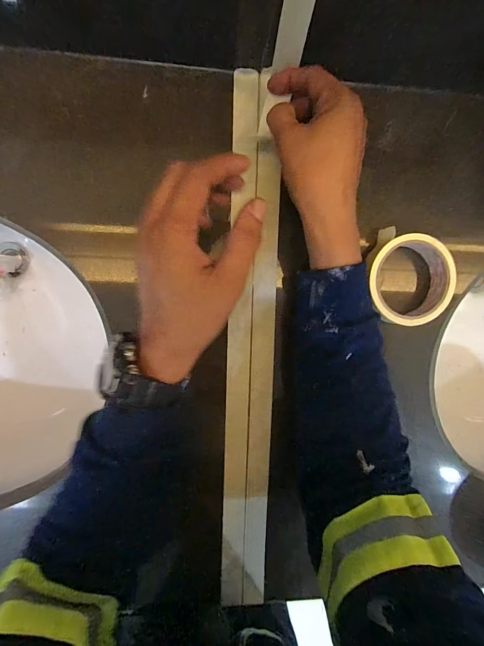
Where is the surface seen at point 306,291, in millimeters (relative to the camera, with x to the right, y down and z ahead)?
(60, -29, 286)

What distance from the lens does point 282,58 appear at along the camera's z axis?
0.846 ft

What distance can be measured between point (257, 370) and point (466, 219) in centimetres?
34.4

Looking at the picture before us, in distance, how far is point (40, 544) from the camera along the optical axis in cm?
25.8

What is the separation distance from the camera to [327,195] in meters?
0.242

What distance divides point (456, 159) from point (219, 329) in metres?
0.395

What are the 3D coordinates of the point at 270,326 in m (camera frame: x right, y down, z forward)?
(0.030, 0.004, 0.329)

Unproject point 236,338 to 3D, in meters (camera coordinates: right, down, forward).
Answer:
(-0.006, 0.017, 0.327)

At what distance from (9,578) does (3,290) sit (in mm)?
369

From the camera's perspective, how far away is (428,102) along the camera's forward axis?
38.7 cm

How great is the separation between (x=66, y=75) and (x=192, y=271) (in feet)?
0.854

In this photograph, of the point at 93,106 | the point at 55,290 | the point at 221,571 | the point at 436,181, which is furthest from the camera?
the point at 55,290

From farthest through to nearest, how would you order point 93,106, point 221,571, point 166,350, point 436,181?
point 436,181, point 221,571, point 93,106, point 166,350

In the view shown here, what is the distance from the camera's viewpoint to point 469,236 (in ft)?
1.333

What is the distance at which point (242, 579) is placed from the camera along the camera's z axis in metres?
0.352

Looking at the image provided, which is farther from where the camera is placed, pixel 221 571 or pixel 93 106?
pixel 221 571

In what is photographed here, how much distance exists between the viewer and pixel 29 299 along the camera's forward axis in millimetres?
478

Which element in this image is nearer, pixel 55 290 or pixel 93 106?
pixel 93 106

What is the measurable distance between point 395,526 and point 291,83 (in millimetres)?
519

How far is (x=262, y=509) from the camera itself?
1.145 feet

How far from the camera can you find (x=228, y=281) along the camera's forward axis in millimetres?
207
